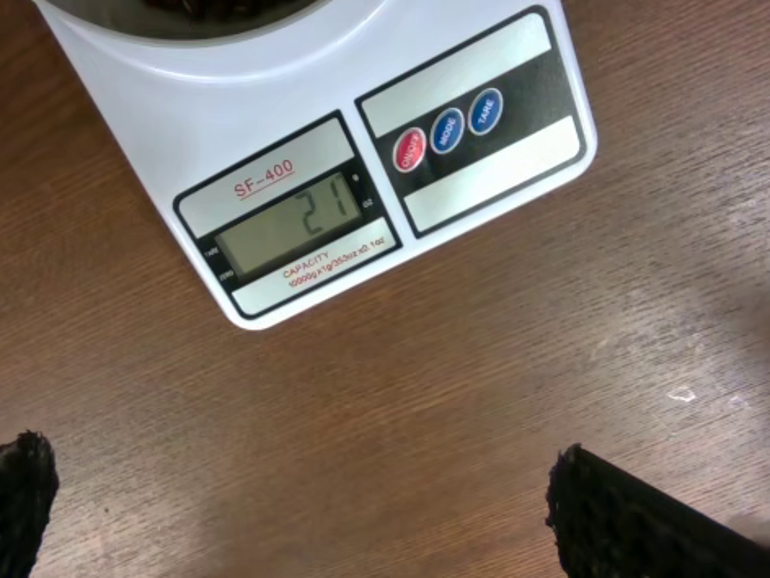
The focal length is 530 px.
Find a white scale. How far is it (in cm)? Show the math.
Location: (335, 134)
Opposite edges: (129, 160), (591, 160)
Size in the image = 591 - 129 = 462 px
True size ≈ 16.6 cm
Distance from the camera = focal length · true size / size in the image = 530 · 16.6 / 462 = 19.0 cm
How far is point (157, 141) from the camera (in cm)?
18.3
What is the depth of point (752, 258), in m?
0.216
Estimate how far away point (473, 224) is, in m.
0.199
